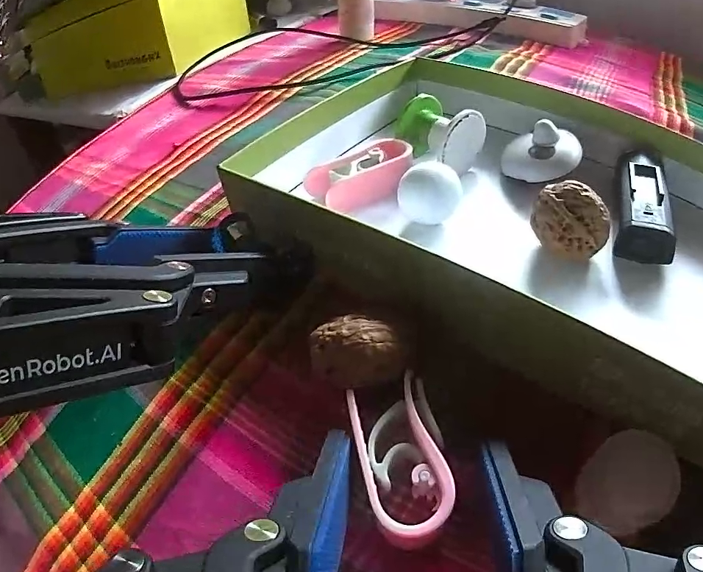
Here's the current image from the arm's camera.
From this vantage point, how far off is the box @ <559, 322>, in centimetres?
10.8
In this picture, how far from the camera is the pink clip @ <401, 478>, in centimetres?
11.1
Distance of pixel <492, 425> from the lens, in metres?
0.125
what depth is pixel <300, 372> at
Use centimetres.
14.8
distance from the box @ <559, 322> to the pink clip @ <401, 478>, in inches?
2.3
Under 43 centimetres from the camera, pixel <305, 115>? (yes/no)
Yes
